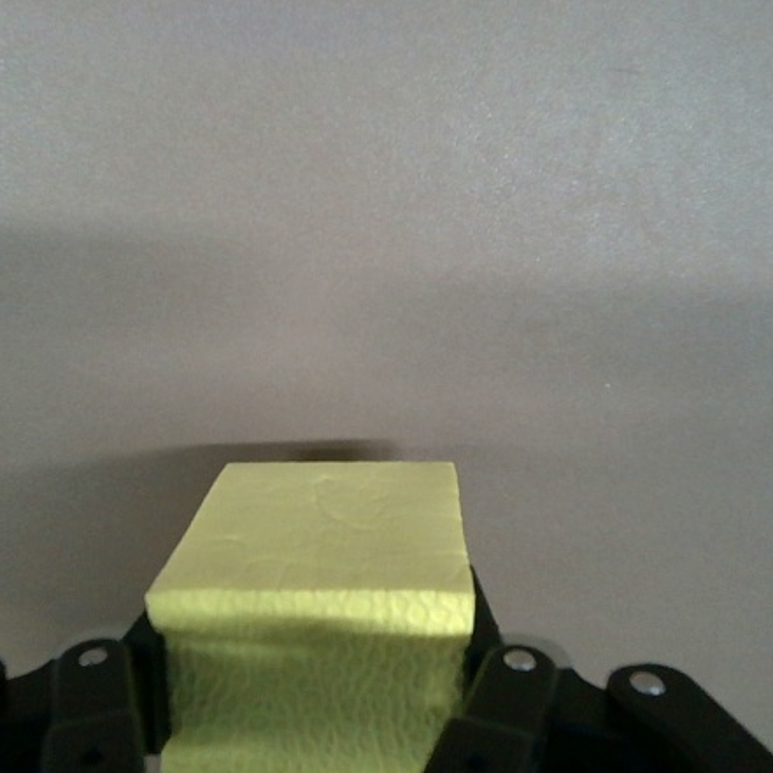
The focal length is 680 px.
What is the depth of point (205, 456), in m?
0.200
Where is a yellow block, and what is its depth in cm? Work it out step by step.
Position in the image: (312, 598)
Edge pixels: (149, 617), (472, 617)
Size in the image = 472 - 149 = 323 px
Actual size: about 5.9 cm
Depth = focal length * actual size / size in the image = 680 * 5.9 / 323 = 12.4 cm
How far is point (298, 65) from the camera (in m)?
0.181
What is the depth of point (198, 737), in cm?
12.7
